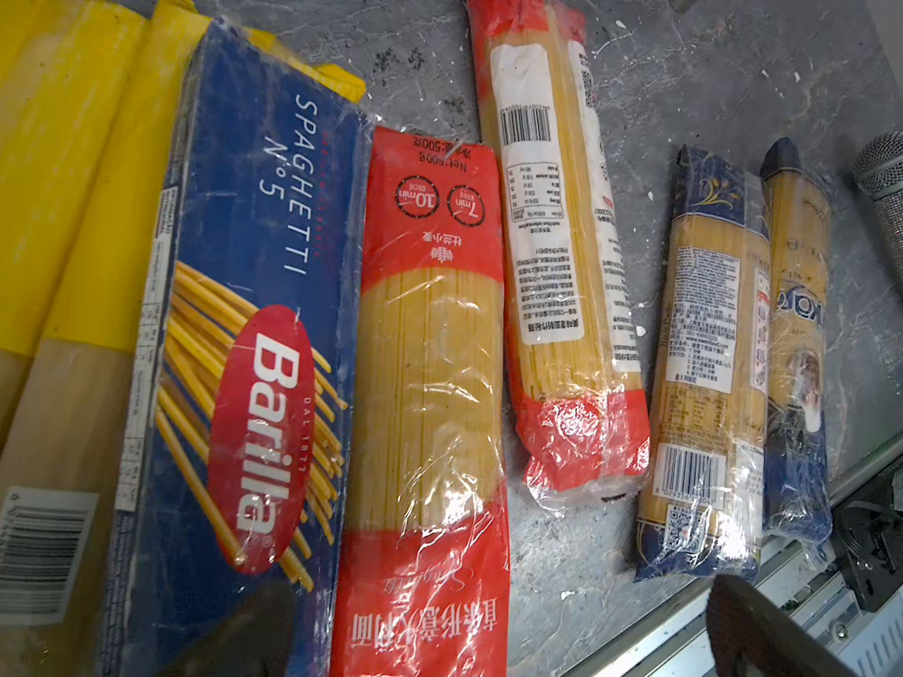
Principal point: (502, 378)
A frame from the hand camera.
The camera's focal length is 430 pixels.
> Using the camera's axis convention (x right, y forward, z up), give the vector in cm that goes from the gripper's fingertips to the red pack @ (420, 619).
(-3.3, 8.4, -4.8)
